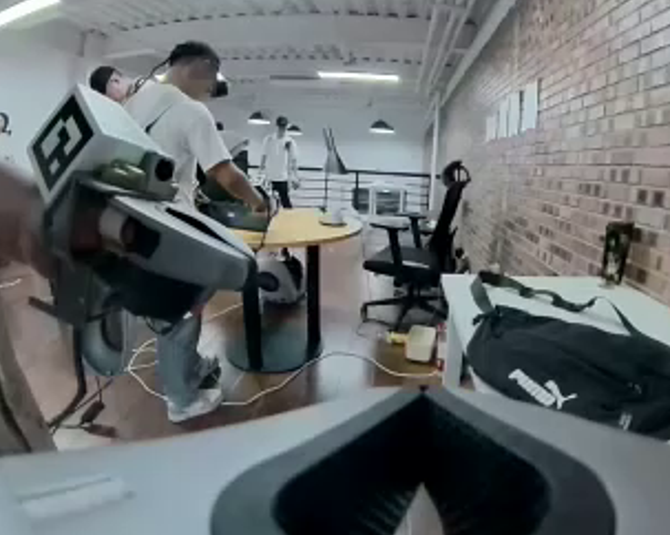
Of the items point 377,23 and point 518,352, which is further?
point 377,23

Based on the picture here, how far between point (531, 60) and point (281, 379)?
7.572 feet

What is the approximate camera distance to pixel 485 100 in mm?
2677

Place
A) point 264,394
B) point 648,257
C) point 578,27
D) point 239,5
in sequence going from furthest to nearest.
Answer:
1. point 239,5
2. point 264,394
3. point 578,27
4. point 648,257

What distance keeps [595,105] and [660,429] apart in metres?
1.205

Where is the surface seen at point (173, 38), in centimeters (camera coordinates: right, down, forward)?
(-254.0, -319.5, 422.6)

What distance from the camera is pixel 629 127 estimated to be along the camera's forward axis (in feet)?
2.426

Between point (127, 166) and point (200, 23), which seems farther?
point (200, 23)

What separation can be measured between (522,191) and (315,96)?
386.0 centimetres

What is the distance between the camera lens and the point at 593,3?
818mm

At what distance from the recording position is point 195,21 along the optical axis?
4033 millimetres

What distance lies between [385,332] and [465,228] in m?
1.865

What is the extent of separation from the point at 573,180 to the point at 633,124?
1.404 feet

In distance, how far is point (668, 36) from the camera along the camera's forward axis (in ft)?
1.602

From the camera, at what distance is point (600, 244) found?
0.950 m

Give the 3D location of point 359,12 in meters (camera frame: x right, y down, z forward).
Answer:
(0.147, -3.150, 3.488)

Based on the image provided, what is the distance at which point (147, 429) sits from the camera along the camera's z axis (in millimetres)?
1389

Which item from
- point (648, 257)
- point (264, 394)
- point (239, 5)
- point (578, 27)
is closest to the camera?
point (648, 257)

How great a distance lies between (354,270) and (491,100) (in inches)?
82.39

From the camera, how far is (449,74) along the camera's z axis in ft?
13.187

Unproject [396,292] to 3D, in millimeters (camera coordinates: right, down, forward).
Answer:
(506, 218, 2767)

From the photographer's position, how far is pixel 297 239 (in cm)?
143.9

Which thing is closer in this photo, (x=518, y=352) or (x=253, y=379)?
(x=518, y=352)
